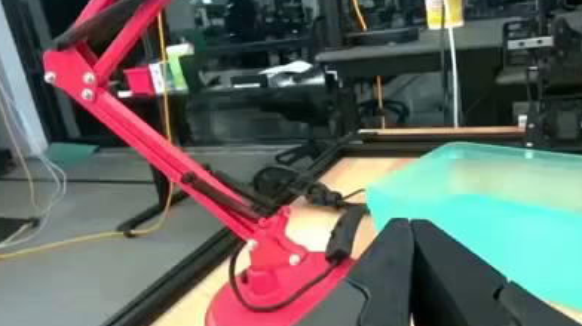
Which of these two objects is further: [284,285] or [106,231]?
[106,231]

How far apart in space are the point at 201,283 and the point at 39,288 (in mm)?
2176

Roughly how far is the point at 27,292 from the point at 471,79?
217.8 centimetres

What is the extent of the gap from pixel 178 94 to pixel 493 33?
1644 mm

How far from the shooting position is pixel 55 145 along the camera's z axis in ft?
14.91

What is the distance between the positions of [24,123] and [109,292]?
2859 mm

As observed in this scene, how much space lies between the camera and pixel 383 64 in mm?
1102

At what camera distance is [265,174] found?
721mm

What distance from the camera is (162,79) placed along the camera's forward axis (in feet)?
7.90

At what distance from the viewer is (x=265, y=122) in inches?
151.65

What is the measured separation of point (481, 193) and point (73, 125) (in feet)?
14.87

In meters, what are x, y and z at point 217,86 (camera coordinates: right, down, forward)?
(-0.338, -0.364, 2.360)

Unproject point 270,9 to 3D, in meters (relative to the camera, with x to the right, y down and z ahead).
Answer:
(-0.138, -1.147, 3.633)

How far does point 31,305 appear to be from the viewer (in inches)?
86.89

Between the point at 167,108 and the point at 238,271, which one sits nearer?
the point at 238,271

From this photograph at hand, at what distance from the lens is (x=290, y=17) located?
11.720ft

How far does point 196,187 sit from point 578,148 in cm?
54.3

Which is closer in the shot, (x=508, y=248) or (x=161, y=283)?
(x=508, y=248)

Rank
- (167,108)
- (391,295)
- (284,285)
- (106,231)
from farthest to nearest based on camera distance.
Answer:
(106,231), (167,108), (284,285), (391,295)

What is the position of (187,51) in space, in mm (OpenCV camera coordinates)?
(-480, -535, 2383)

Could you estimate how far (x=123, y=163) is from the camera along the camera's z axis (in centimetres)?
418.8

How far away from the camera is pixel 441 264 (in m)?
0.08

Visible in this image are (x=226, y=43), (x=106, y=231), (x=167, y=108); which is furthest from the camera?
(x=226, y=43)
